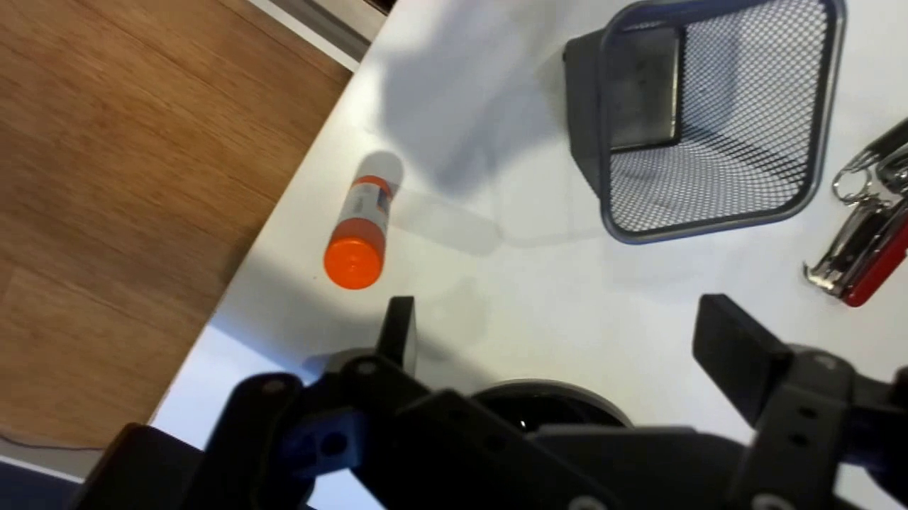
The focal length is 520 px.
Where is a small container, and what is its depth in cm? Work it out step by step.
Location: (355, 253)
Edges: (335, 227), (385, 237)
Size in the image = √((385 - 335)² + (237 - 227)²) = 51 px
Real size ≈ 2.3 cm
Distance = focal length · real size / size in the image = 520 · 2.3 / 51 = 23.5 cm
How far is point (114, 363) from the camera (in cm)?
121.0
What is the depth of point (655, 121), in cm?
32.0
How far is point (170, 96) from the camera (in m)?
0.981
